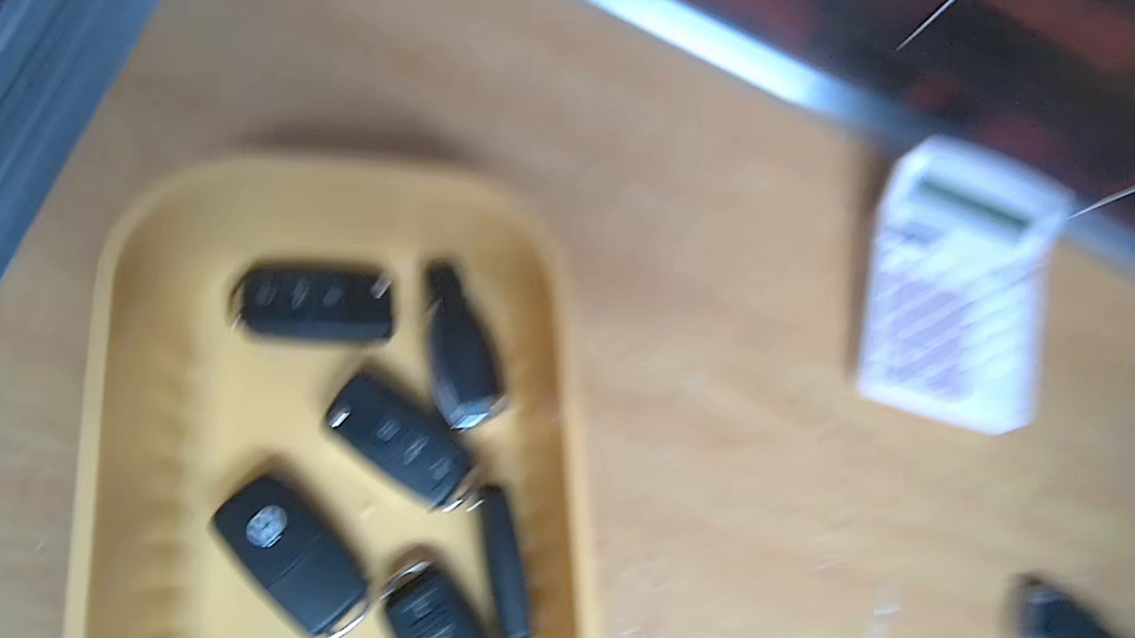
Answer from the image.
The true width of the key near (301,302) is 3.3cm.
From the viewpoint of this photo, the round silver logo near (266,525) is 24.7cm away.
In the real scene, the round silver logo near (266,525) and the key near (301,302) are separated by 9.4cm, point to point.
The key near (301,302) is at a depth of 27.4cm.
